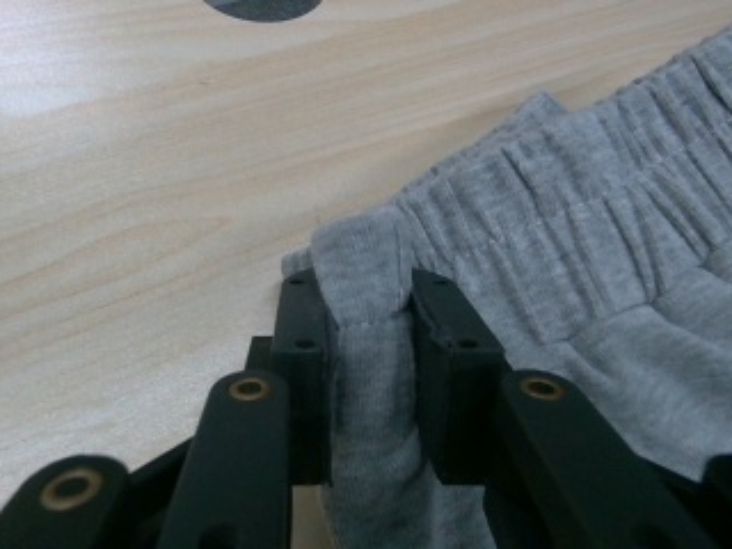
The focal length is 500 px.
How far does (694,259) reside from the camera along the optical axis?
0.151m

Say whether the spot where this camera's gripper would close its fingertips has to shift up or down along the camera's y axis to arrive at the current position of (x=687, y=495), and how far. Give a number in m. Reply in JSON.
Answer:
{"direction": "down", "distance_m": 0.019}

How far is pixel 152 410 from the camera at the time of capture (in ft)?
0.359

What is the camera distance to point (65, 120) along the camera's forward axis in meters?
0.134

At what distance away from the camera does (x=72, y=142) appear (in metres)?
0.132

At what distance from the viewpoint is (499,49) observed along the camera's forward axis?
18.6cm

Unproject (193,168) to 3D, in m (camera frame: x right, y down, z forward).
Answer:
(-0.049, -0.030, 0.137)

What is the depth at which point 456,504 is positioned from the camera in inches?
3.71

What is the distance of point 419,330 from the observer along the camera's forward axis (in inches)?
3.60

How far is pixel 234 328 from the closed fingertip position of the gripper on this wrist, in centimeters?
3.4

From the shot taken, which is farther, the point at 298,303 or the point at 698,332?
the point at 698,332

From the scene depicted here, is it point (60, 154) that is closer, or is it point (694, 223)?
point (60, 154)

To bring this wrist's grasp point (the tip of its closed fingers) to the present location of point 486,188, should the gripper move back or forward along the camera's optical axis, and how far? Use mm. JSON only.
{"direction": "forward", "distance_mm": 24}

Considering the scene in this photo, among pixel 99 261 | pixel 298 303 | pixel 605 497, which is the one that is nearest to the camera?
pixel 605 497

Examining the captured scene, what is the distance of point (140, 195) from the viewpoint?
0.427 ft

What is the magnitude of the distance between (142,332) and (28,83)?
3.37 inches

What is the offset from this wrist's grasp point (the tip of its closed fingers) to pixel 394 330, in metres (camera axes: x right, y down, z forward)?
(0.005, 0.003, -0.017)

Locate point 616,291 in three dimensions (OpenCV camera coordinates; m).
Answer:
(0.065, 0.005, 0.136)

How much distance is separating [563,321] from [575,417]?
6.8 cm

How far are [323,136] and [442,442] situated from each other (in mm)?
103

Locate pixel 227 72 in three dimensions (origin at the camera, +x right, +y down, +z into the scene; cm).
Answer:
(-4.4, -6.4, 15.4)

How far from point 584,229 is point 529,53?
0.085 metres

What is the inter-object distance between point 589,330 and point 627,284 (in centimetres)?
2.0

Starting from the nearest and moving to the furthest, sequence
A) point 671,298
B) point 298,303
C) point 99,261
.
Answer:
point 298,303
point 99,261
point 671,298

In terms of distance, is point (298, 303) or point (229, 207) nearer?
point (298, 303)

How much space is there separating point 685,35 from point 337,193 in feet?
0.562

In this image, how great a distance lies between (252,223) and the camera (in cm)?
13.4
